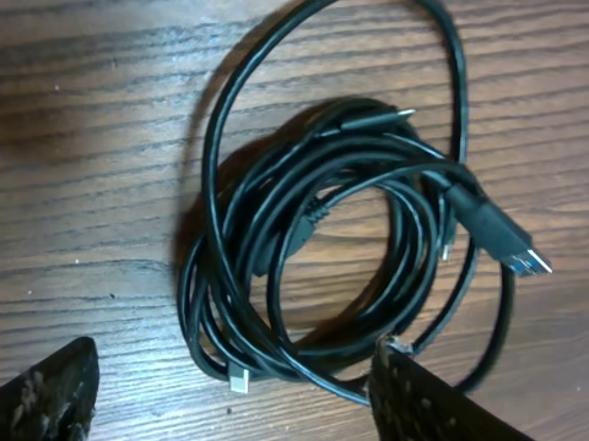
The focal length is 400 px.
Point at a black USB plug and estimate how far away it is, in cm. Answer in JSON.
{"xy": [498, 234], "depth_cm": 14.9}
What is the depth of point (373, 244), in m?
0.179
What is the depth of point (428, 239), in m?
0.171
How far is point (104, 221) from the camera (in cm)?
13.9
